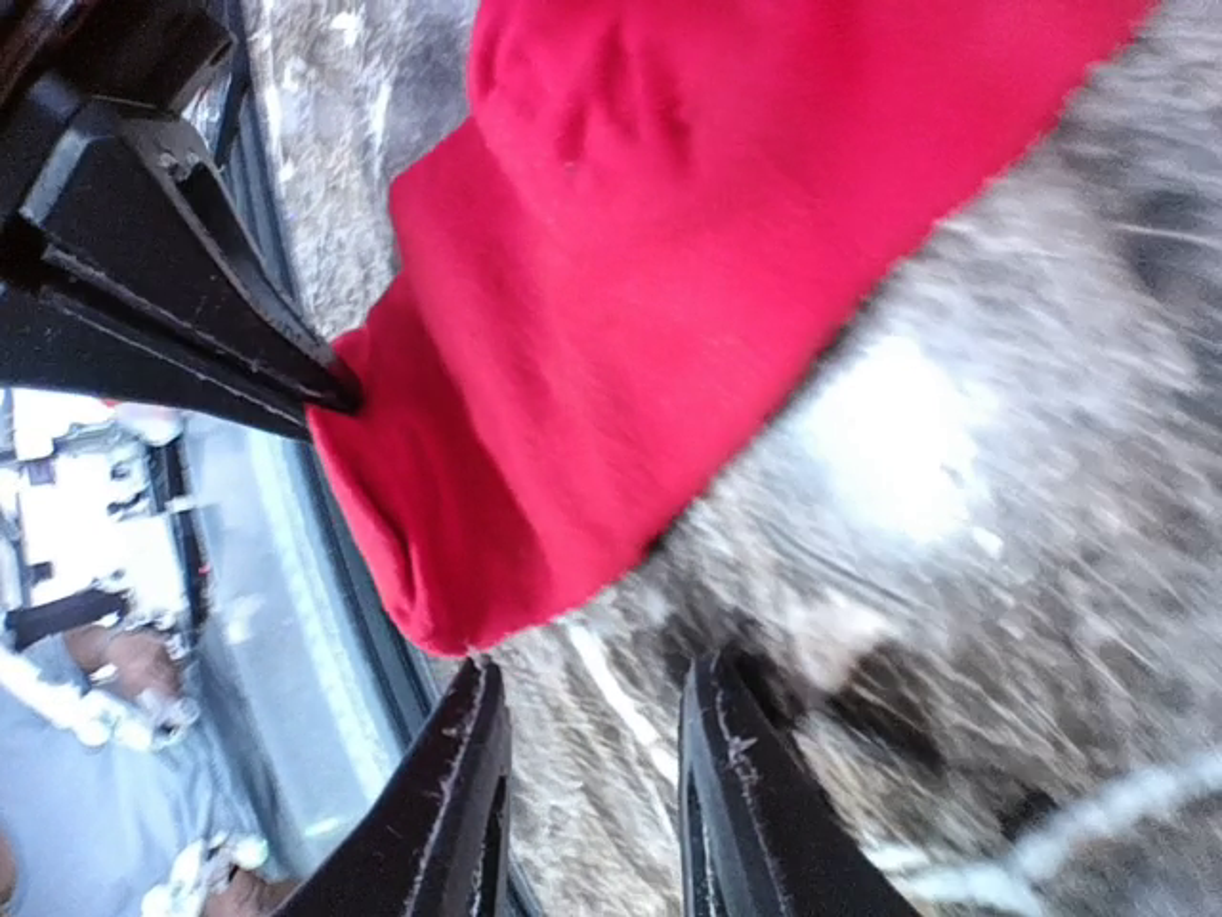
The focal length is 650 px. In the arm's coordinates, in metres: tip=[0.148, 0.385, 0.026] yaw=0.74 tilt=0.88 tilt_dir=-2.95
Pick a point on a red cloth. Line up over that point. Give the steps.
Red cloth: pixel (676, 190)
Going straight down, the gripper lands at: (692, 647)
Offset right in the picture ≈ 0.004 m
Offset up in the picture ≈ 0.061 m
Picture right, in the arm's axes = (cos(yaw), sin(yaw)) = (cos(0.74), sin(0.74)) = (0.738, 0.674)
Picture up, in the arm's axes = (-sin(yaw), cos(yaw)) = (-0.674, 0.738)
Move = offset right × picture right + offset up × picture up = 0.004 × (0.738, 0.674) + 0.061 × (-0.674, 0.738) = (-0.038, 0.048) m
New position = tip + move = (0.148, 0.385) + (-0.038, 0.048) = (0.110, 0.433) m
Length of the move = √((-0.038)² + 0.048²) = 0.061 m
Lined up already (within 0.02 m)? 0.061 ≥ 0.02, so no
